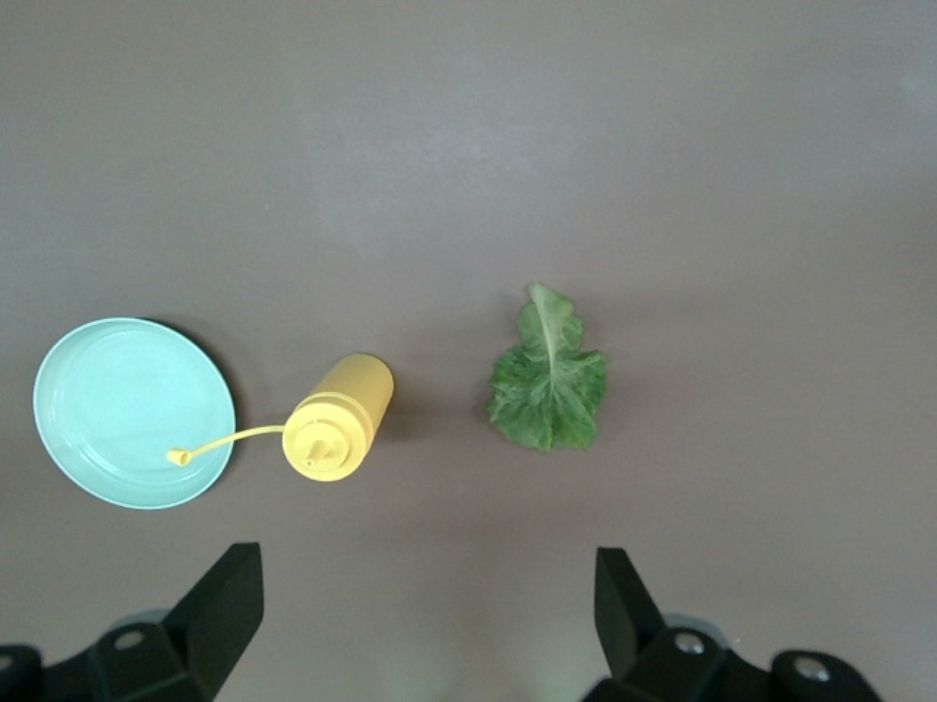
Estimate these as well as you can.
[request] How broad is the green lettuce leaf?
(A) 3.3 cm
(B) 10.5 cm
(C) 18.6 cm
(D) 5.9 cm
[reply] (B)
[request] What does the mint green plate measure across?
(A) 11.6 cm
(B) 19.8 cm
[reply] (B)
